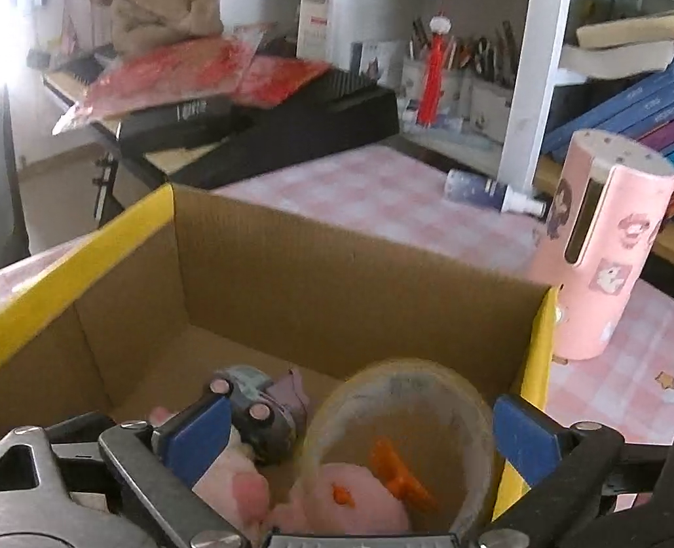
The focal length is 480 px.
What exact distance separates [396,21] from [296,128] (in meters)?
0.387

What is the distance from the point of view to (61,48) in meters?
1.957

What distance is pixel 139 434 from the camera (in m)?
0.092

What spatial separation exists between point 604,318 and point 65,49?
2.534 m

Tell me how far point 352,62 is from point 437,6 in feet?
0.711

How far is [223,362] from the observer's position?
33.2 cm

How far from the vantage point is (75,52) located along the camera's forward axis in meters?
1.997

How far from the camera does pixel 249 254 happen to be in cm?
29.5

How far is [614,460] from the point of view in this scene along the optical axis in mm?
73

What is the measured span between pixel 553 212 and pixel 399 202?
231 millimetres

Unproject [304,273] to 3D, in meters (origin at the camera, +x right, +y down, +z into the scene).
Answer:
(-0.019, 0.000, 0.285)

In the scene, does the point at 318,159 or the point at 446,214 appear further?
the point at 318,159

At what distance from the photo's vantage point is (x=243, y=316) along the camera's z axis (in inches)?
12.88

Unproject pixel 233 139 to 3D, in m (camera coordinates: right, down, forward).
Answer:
(-0.130, -0.169, 0.589)

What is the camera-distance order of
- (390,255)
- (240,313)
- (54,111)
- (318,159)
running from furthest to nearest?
(54,111) → (318,159) → (240,313) → (390,255)

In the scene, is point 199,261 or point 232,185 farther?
point 232,185

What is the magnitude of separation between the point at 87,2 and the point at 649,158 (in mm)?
2562

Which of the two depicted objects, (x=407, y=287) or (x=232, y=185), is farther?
(x=232, y=185)

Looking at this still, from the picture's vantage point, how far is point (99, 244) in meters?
0.245

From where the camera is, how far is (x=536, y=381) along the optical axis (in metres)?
0.184

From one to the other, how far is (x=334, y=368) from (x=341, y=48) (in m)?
0.659

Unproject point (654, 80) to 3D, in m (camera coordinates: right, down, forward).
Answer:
(0.354, -0.221, 0.436)

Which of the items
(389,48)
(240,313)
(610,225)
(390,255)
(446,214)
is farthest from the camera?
(389,48)
